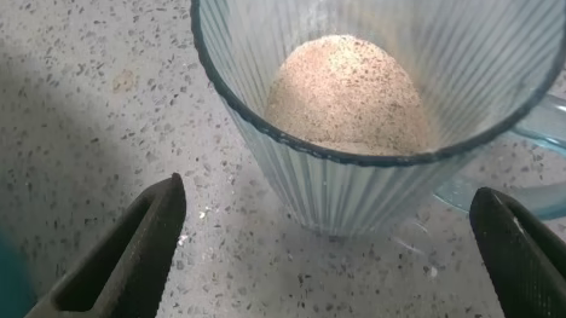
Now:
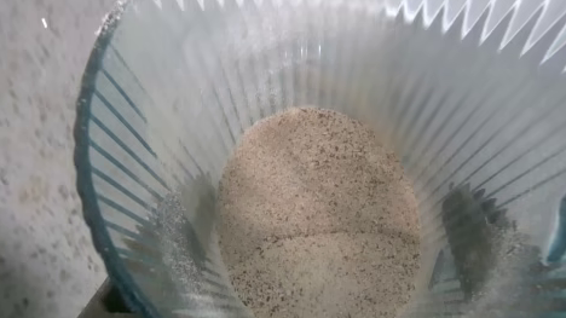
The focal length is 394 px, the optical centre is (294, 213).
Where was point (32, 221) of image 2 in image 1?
[123, 108]
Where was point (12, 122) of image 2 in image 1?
[109, 22]
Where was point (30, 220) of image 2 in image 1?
[122, 107]
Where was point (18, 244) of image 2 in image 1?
[111, 128]
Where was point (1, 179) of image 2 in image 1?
[98, 72]
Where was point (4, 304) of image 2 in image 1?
[98, 177]
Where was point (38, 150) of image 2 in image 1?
[130, 47]
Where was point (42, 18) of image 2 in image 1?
out of view
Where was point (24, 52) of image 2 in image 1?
out of view
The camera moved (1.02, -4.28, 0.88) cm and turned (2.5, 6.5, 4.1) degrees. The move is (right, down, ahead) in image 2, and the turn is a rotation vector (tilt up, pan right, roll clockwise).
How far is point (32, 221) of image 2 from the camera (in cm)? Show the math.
In image 1: (123, 108)
Lens distortion: small
Corrected for the turn = (123, 108) rotated by (-2.5, -6.5, -4.1) degrees = (62, 135)
Parallax in y = 135 - 221 = -86 px
Pixels from centre = 135 - 213 = -78 px
Depth = (focal length * move down - pixels from centre * move ahead) / parallax = (394 * (-4.28) - (-78) * 0.88) / (-86) = (-1686.32 - (-68.64)) / (-86) = -1617.68 / (-86) = 18.8 cm
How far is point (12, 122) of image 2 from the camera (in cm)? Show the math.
In image 1: (109, 22)
Lens distortion: small
Corrected for the turn = (109, 22) rotated by (-2.5, -6.5, -4.1) degrees = (42, 47)
Parallax in y = 47 - 122 = -75 px
Pixels from centre = 47 - 213 = -166 px
Depth = (focal length * move down - pixels from centre * move ahead) / parallax = (394 * (-4.28) - (-166) * 0.88) / (-75) = (-1686.32 - (-146.08)) / (-75) = -1540.24 / (-75) = 20.5 cm
